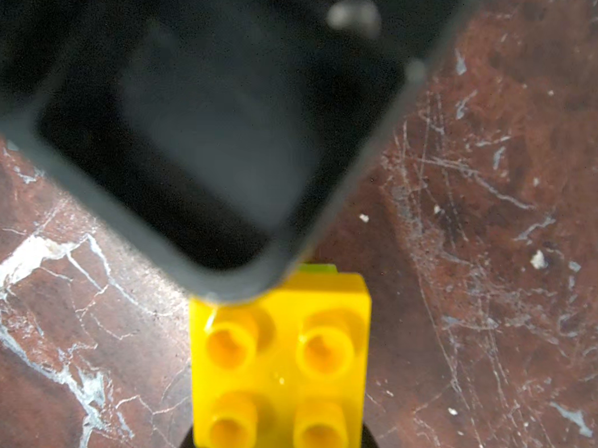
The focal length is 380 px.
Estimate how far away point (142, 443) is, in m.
0.169
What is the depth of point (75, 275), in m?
0.152
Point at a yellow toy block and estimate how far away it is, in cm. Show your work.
Pixel: (278, 350)
Opposite edges: (192, 358), (365, 371)
Size in the image = √((365 − 192)² + (371 − 358)²) = 173 px
Physical size ≈ 3.4 cm
Depth = focal length × physical size / size in the image = 380 × 3.4 / 173 = 7.5 cm
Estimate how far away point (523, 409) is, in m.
0.153
